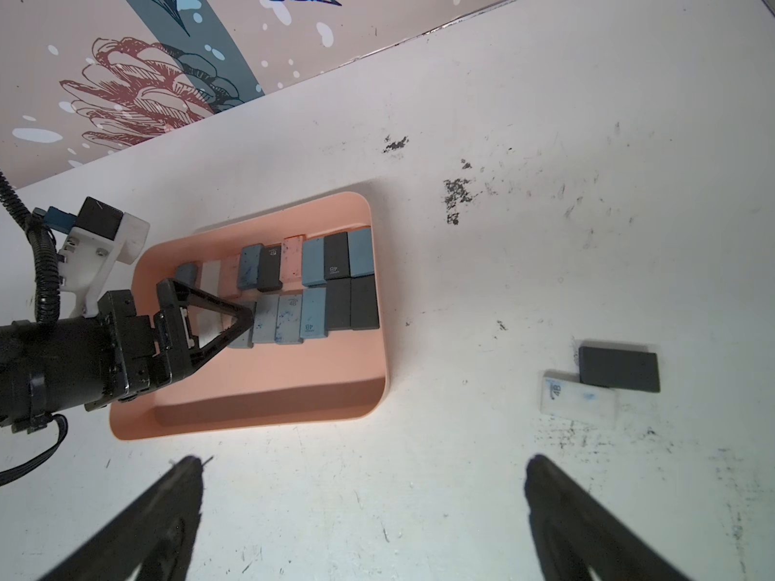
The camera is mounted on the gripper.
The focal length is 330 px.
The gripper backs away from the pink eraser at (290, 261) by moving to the right.
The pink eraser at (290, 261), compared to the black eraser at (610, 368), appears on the left side in the image.
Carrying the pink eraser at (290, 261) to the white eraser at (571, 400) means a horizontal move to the right in the frame.
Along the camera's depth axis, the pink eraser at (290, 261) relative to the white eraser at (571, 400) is farther.
